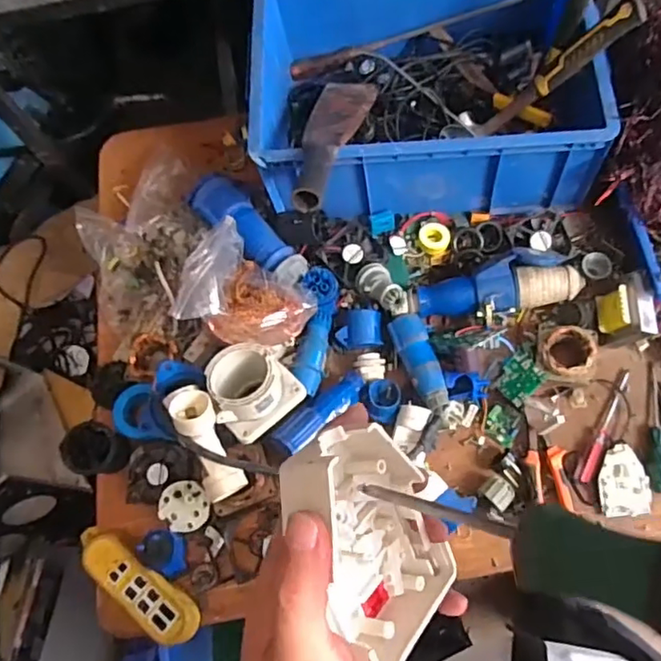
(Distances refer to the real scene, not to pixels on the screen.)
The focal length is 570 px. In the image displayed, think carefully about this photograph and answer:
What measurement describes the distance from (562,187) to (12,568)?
1144 mm

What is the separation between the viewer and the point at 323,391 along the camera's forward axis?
2.621 feet

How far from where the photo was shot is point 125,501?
808 millimetres

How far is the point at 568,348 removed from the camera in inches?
31.34

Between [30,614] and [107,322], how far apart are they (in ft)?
1.926

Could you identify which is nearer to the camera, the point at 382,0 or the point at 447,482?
the point at 447,482

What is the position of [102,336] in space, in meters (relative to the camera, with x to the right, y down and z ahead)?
(-0.344, 0.011, 0.923)

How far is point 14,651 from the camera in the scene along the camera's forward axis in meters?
1.062

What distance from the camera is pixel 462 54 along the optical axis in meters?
0.940

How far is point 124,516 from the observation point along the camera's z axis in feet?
2.648

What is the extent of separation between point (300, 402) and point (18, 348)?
2.504 ft

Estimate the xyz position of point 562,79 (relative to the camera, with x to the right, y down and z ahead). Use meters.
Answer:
(0.324, -0.348, 0.782)

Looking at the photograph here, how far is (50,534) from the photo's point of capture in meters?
1.127

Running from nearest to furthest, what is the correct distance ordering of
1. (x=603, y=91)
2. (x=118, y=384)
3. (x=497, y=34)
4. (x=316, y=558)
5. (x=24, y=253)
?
1. (x=316, y=558)
2. (x=603, y=91)
3. (x=118, y=384)
4. (x=497, y=34)
5. (x=24, y=253)

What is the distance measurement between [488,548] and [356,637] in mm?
565

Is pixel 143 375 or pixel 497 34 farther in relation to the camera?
pixel 497 34

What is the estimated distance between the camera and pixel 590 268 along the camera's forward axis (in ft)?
2.709

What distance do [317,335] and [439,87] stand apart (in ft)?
1.450

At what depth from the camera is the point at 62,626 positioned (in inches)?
41.10

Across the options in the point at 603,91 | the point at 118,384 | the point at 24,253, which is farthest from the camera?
the point at 24,253

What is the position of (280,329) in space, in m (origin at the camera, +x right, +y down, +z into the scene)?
(-0.063, 0.001, 0.761)

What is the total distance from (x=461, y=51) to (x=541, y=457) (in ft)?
2.177
